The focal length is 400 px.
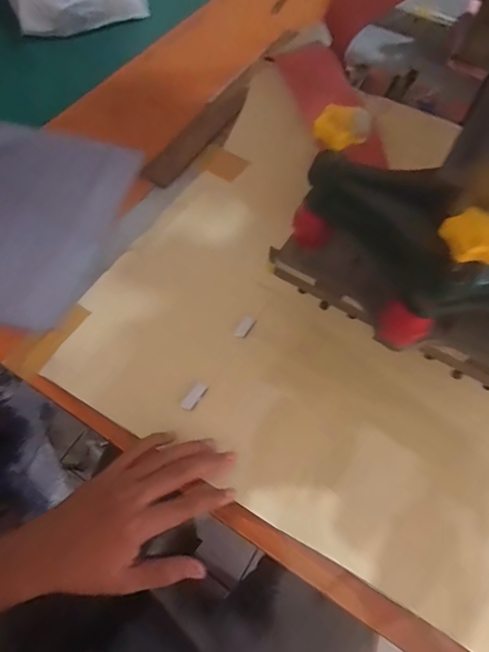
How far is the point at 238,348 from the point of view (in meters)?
0.460

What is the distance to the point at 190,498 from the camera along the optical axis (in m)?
0.352

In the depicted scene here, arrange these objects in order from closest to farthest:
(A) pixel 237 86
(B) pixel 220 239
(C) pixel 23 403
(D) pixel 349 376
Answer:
1. (D) pixel 349 376
2. (B) pixel 220 239
3. (A) pixel 237 86
4. (C) pixel 23 403

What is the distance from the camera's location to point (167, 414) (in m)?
0.416

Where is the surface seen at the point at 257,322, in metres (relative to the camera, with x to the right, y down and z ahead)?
(0.015, -0.004, 0.477)

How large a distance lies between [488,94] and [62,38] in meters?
0.798

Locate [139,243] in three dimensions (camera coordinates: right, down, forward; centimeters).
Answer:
(-13.8, -10.9, 53.2)

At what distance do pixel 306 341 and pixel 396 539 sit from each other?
0.710ft

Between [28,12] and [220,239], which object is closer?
[220,239]

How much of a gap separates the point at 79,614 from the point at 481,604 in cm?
43.7

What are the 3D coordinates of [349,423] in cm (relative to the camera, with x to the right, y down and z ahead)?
(11.3, 10.5, 43.6)

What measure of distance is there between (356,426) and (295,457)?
75mm

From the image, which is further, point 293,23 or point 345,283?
point 293,23

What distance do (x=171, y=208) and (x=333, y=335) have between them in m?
0.281

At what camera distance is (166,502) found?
34.3cm

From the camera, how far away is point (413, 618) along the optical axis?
32.8 centimetres

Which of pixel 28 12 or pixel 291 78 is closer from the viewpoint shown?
pixel 291 78

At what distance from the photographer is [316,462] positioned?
0.412 meters

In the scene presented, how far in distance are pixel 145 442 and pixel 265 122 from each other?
0.472 m

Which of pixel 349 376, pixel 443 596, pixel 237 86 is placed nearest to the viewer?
pixel 443 596

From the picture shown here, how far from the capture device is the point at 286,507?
0.385 metres

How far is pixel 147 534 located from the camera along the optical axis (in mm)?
332

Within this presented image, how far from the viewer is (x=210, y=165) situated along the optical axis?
0.599m
